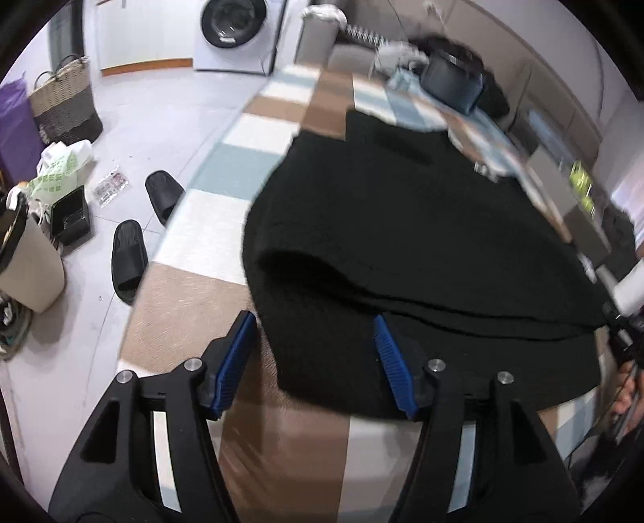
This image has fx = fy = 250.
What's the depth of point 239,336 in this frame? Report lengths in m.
0.094 meters
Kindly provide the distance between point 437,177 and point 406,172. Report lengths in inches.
1.4 inches
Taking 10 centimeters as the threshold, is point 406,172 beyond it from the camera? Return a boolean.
true
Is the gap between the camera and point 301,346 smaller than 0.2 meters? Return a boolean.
true
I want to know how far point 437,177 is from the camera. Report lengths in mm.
212 millimeters
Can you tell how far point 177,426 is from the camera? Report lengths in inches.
1.8 inches
